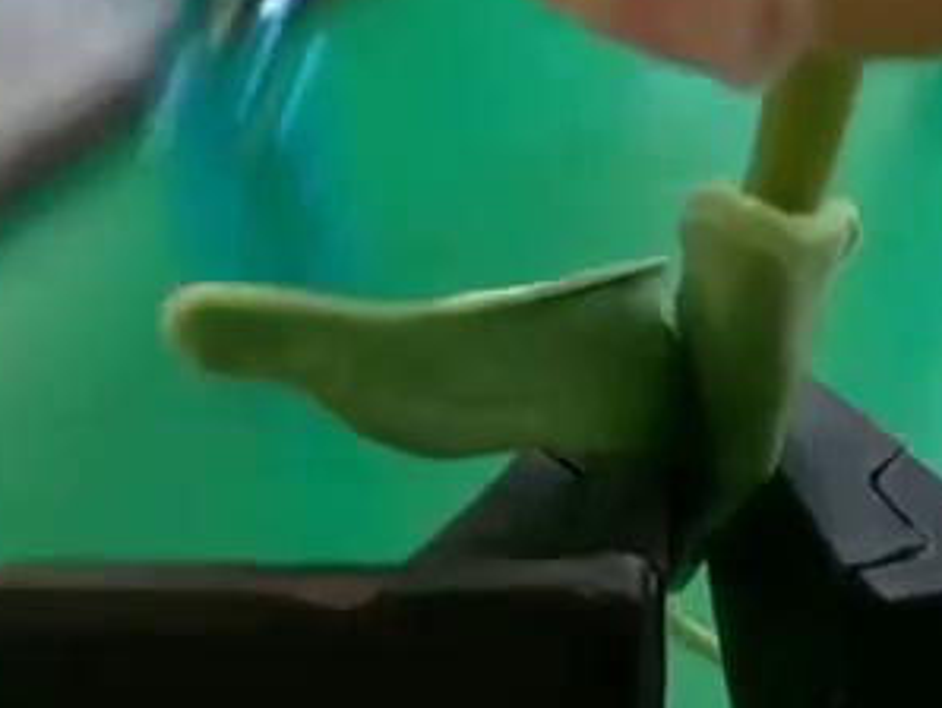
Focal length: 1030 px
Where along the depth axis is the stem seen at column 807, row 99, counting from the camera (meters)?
Around 0.076 m.
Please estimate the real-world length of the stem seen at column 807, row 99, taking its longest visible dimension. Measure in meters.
0.012 m end to end.
